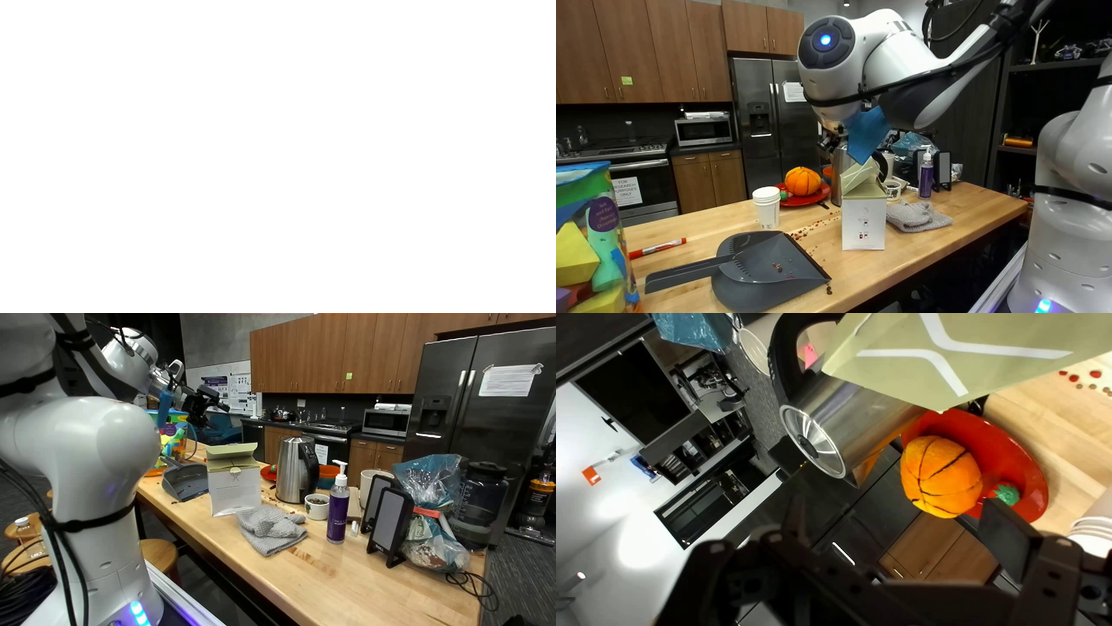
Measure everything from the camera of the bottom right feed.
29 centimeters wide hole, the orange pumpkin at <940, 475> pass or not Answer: yes
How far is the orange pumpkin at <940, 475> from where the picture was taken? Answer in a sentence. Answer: Looking through the camera, the orange pumpkin at <940, 475> is about 49.3 centimeters away.
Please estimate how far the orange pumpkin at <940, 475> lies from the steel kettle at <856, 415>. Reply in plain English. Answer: Straight-line distance, the orange pumpkin at <940, 475> to the steel kettle at <856, 415>: 20.3 centimeters.
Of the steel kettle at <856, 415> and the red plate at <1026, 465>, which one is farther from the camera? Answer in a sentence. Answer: As for the red plate at <1026, 465> and the steel kettle at <856, 415>, the farther away is the red plate.
